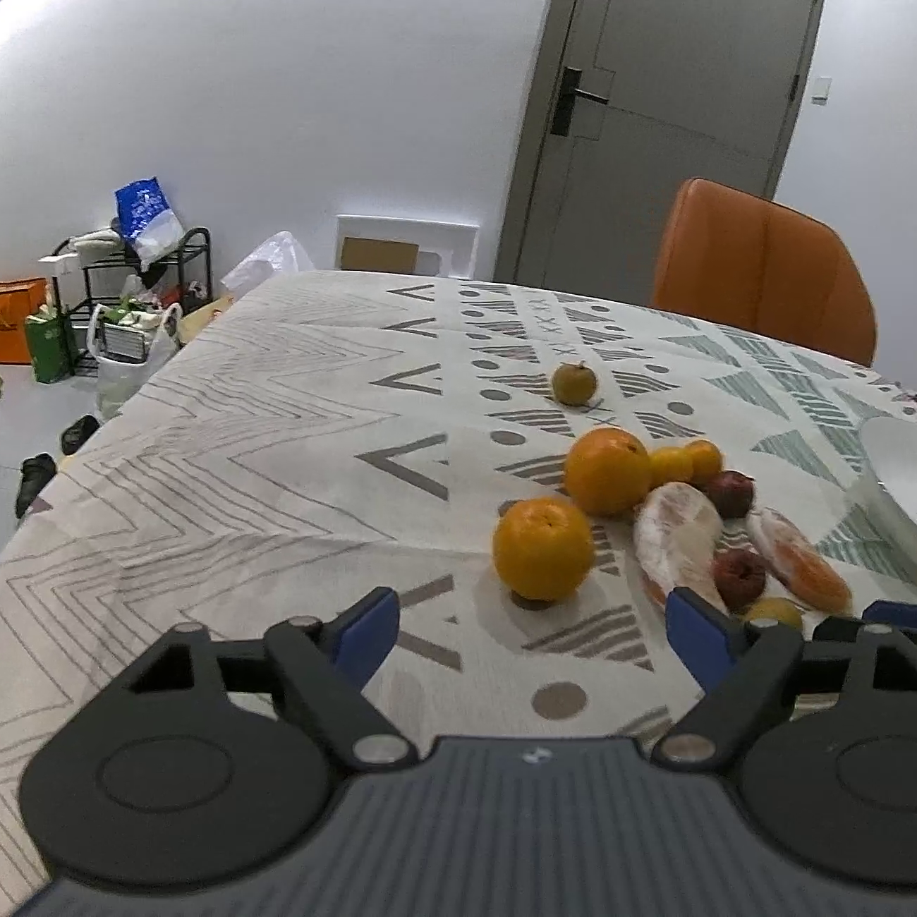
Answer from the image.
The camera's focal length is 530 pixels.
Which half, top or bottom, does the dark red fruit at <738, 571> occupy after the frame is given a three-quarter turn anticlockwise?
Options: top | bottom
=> bottom
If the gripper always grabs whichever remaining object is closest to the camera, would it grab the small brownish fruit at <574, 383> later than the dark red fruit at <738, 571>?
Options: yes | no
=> yes
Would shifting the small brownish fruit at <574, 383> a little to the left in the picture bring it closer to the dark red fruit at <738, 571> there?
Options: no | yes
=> no
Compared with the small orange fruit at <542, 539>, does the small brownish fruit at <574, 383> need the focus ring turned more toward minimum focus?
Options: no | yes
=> no
